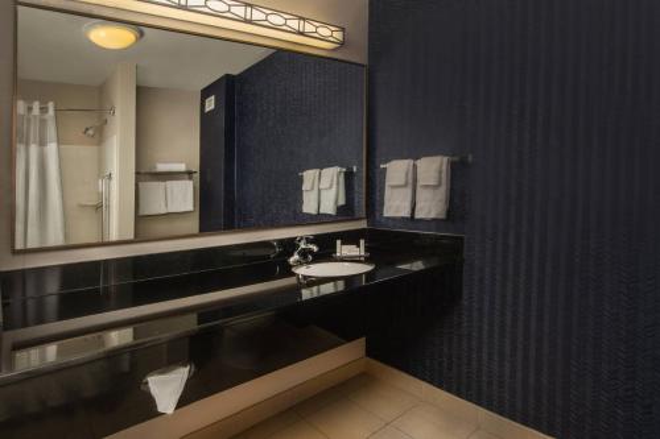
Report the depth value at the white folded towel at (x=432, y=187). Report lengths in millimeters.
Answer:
2682
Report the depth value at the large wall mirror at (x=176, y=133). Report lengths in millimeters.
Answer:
2241
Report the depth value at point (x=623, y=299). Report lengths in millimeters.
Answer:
2090
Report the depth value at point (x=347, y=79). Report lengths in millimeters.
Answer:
3021
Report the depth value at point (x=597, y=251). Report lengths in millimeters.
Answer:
2154
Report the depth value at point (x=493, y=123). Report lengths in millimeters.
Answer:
2503
